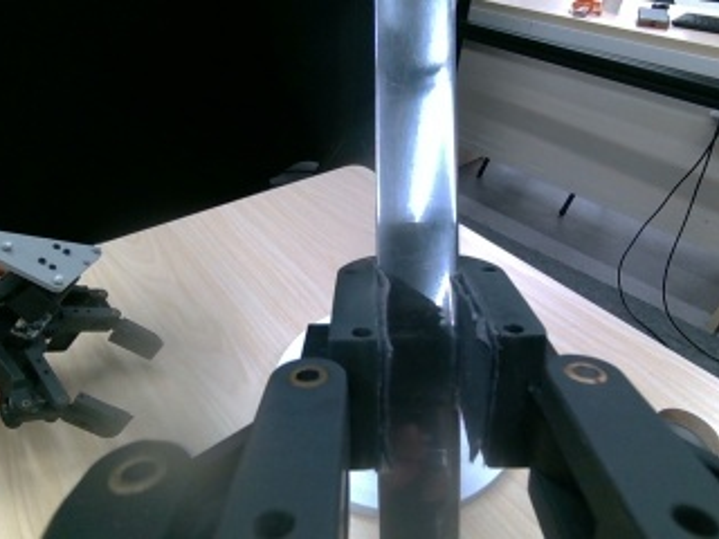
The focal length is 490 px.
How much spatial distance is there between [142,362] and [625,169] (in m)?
1.437

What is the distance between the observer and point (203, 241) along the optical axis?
58.9 centimetres

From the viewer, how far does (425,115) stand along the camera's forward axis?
89 millimetres

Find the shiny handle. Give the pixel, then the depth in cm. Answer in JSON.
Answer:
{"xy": [414, 169], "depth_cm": 8.9}

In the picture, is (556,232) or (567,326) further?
(556,232)

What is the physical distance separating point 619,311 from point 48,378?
154.6 cm

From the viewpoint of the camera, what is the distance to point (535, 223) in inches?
73.86

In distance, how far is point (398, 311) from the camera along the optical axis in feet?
0.294

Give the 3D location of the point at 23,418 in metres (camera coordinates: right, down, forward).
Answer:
(-0.211, 0.094, 0.309)

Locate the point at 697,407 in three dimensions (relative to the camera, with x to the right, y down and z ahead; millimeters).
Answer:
(292, 119, 411)

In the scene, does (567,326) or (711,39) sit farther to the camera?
(711,39)

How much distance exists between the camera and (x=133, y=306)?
498 millimetres

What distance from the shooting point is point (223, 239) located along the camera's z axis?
1.944 feet

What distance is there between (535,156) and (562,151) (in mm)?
100

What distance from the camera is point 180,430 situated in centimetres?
38.4

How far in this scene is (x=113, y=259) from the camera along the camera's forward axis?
21.96 inches

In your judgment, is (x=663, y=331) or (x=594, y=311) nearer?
(x=594, y=311)

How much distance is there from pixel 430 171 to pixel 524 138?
66.72 inches
